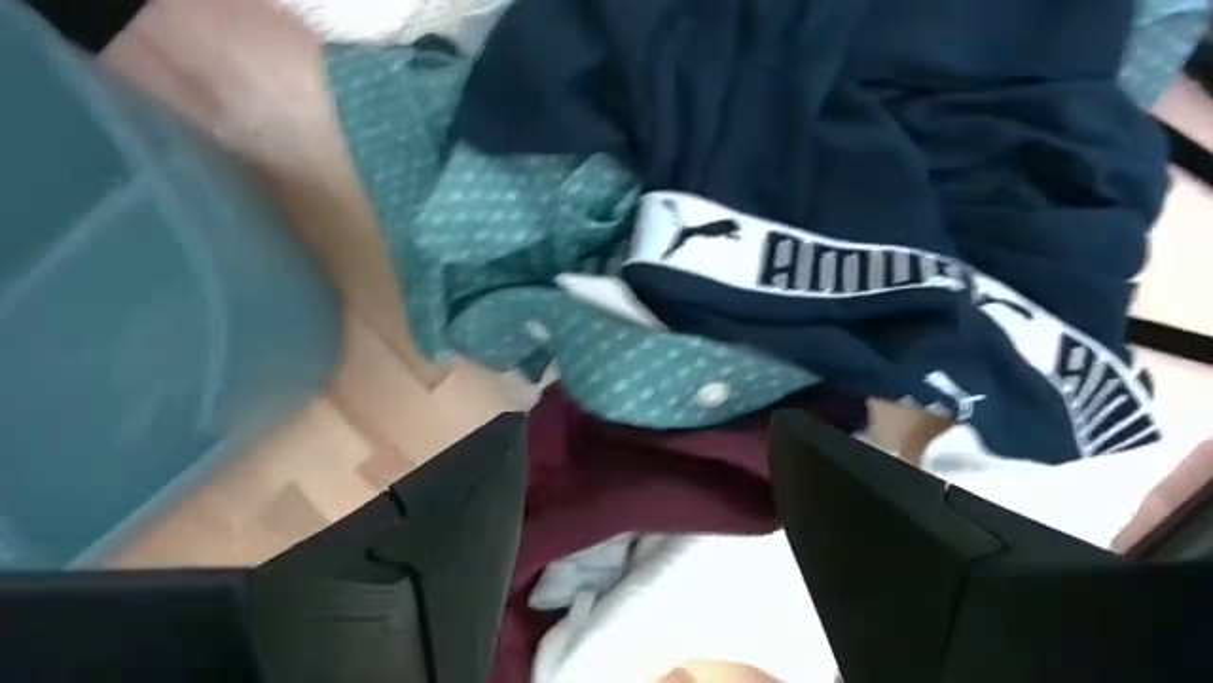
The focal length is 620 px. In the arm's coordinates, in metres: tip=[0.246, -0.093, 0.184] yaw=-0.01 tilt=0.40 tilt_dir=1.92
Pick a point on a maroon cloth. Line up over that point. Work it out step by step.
Maroon cloth: pixel (626, 480)
Spot straight below the gripper: (679, 400)
Offset right in the picture ~ -0.021 m
Offset up in the picture ~ -0.032 m
Picture right, in the arm's axes = (cos(yaw), sin(yaw)) = (cos(-0.01), sin(-0.01)) = (1.000, -0.010)
Picture up, in the arm's axes = (-sin(yaw), cos(yaw)) = (0.010, 1.000)
Move = offset right * picture right + offset up * picture up = -0.021 * (1.000, -0.010) + (-0.032) * (0.010, 1.000) = (-0.021, -0.032) m
New position = tip + move = (0.246, -0.093) + (-0.021, -0.032) = (0.225, -0.125) m
Length of the move = sqrt((-0.021)**2 + (-0.032)**2) = 0.038 m
Lined up already (within 0.02 m)? 0.038 >= 0.02, so no
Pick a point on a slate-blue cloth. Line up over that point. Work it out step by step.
Slate-blue cloth: pixel (903, 126)
Spot straight below the gripper: (679, 400)
Offset right in the picture ~ 0.087 m
Offset up in the picture ~ 0.107 m
Picture right, in the arm's axes = (cos(yaw), sin(yaw)) = (cos(-0.01), sin(-0.01)) = (1.000, -0.010)
Picture up, in the arm's axes = (-sin(yaw), cos(yaw)) = (0.010, 1.000)
Move = offset right * picture right + offset up * picture up = 0.087 * (1.000, -0.010) + 0.107 * (0.010, 1.000) = (0.088, 0.106) m
New position = tip + move = (0.246, -0.093) + (0.088, 0.106) = (0.334, 0.013) m
Length of the move = sqrt(0.088**2 + 0.106**2) = 0.138 m
Lined up already (within 0.02 m)? 0.138 >= 0.02, so no
